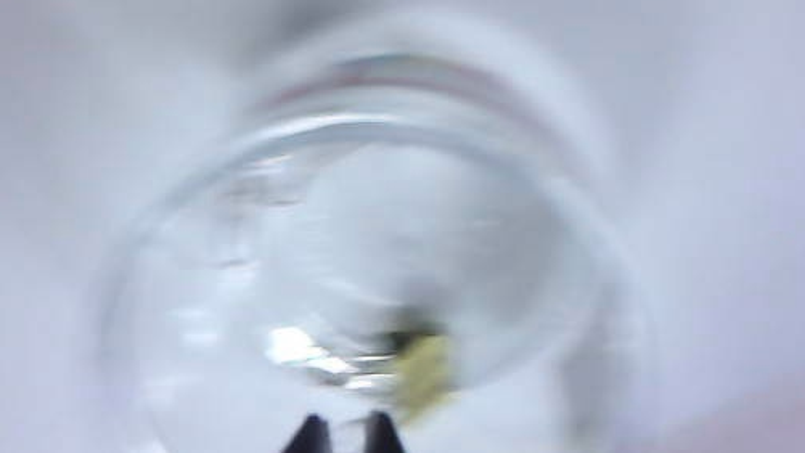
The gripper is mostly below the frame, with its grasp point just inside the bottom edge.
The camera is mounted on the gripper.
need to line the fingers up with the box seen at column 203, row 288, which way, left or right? left
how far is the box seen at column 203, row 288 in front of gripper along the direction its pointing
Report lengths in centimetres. 8.7 centimetres
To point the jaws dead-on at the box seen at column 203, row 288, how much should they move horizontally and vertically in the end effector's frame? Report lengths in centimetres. left by 5.0 centimetres and down by 4.9 centimetres
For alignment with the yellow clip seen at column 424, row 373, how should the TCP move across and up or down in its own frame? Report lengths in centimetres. right by 0.9 centimetres and down by 7.2 centimetres
